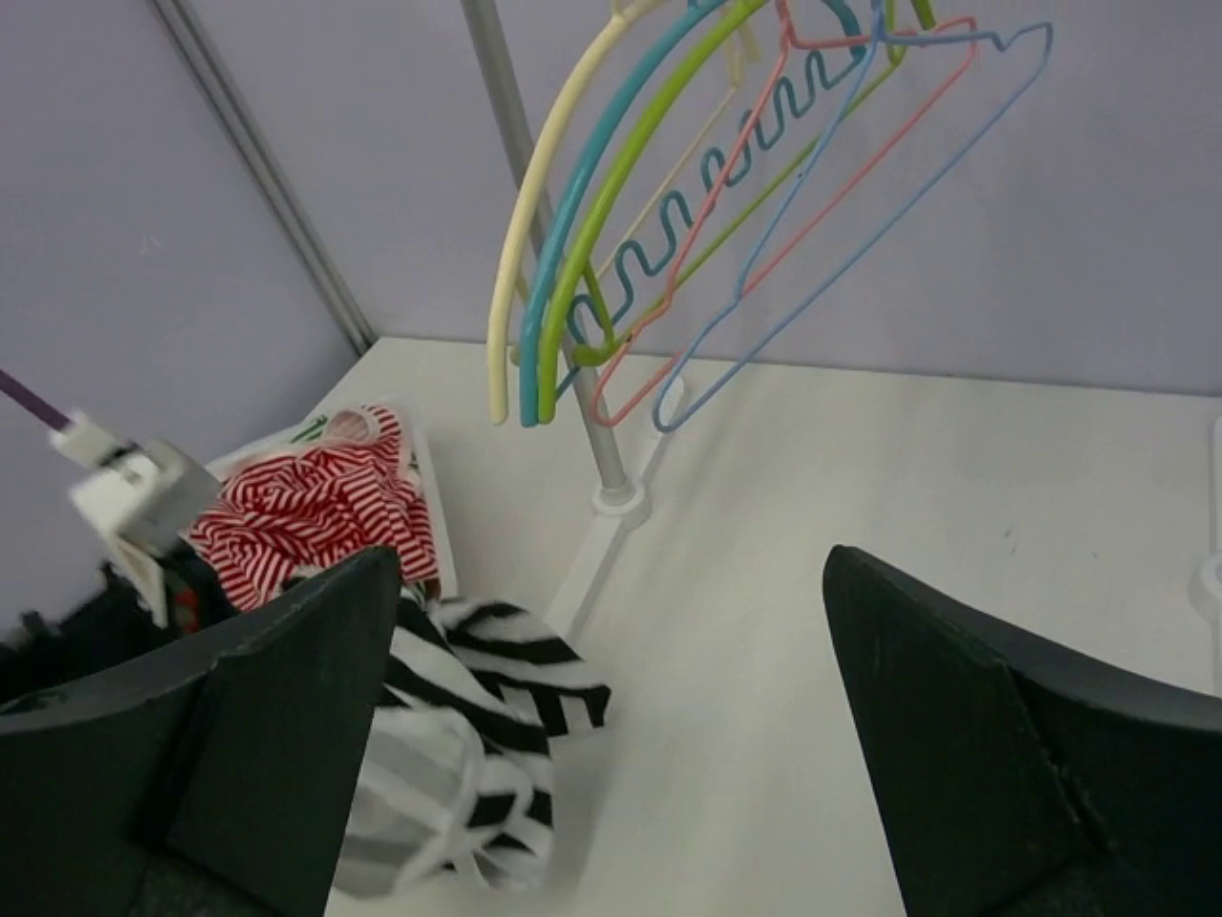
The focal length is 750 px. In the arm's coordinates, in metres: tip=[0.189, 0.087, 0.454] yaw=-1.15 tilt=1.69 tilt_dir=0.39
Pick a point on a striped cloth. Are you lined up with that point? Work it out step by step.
Striped cloth: at (499, 715)
Where the gripper would land if it went straight down: below the image
Gap right in the image ≈ -0.134 m
Gap up in the image ≈ 0.126 m
Image right, in the arm's axes = (cos(yaw), sin(yaw)) = (cos(-1.15), sin(-1.15)) = (0.408, -0.913)
Image up, in the arm's axes = (-sin(yaw), cos(yaw)) = (0.913, 0.408)
Move = gap right * image right + gap up * image up = -0.134 * (0.408, -0.913) + 0.126 * (0.913, 0.408) = (0.060, 0.174) m
Goal = tip + move = (0.189, 0.087) + (0.060, 0.174) = (0.249, 0.261) m
Distance to move = sqrt(0.060^2 + 0.174^2) = 0.184 m
Lined up (within 0.02 m)? 0.184 >= 0.02, so no
